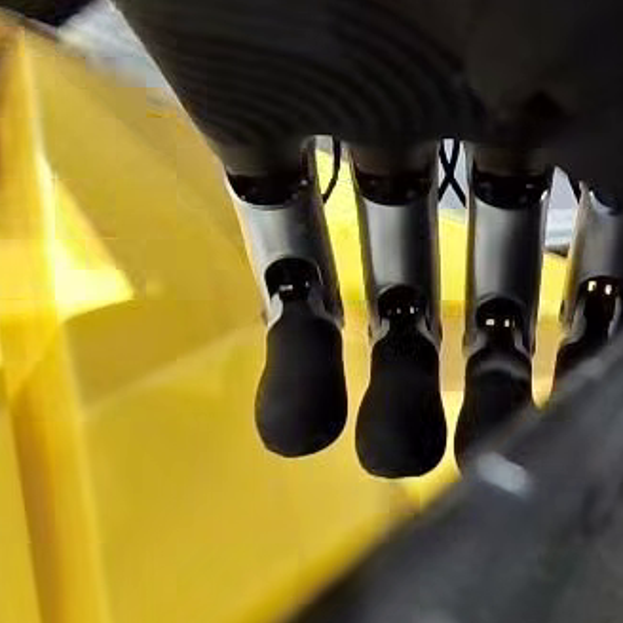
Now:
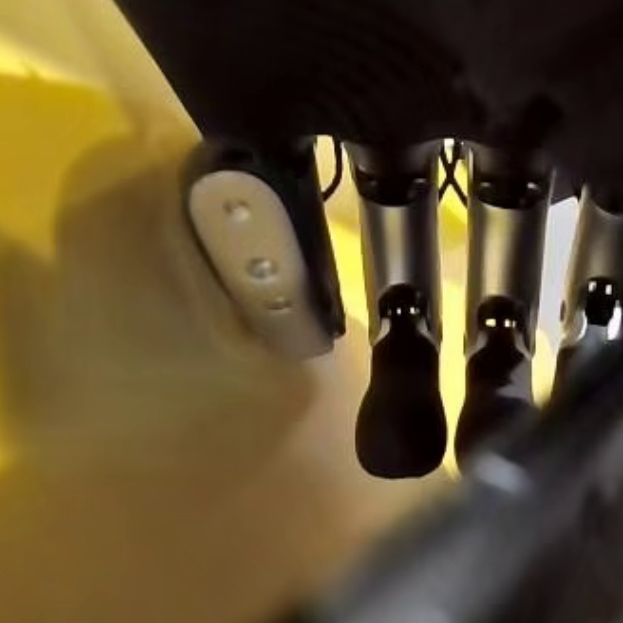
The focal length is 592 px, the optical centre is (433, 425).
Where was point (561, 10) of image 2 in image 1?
on the gripper
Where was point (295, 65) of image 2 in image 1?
on the gripper
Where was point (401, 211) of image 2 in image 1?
on the gripper
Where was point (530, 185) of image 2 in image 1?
on the gripper
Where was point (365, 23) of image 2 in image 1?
on the gripper
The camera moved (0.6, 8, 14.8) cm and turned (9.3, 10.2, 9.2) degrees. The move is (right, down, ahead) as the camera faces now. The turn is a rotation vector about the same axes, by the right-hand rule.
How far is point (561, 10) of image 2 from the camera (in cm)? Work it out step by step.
In image 1: it moves with the camera, so can't triangulate
Depth ≈ 5.2 cm
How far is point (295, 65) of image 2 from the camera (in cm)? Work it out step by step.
In image 1: it moves with the camera, so can't triangulate
Depth ≈ 7.1 cm
